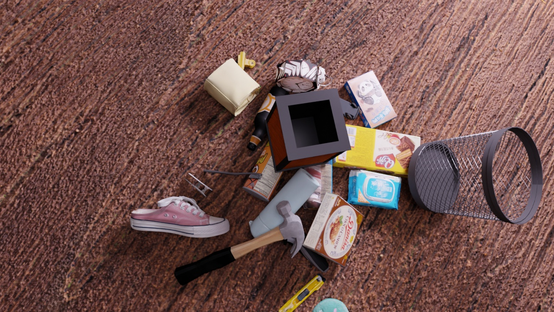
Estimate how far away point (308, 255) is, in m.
0.98
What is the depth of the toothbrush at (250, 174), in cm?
100.3
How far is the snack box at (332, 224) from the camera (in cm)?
99.3
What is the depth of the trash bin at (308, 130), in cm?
92.4
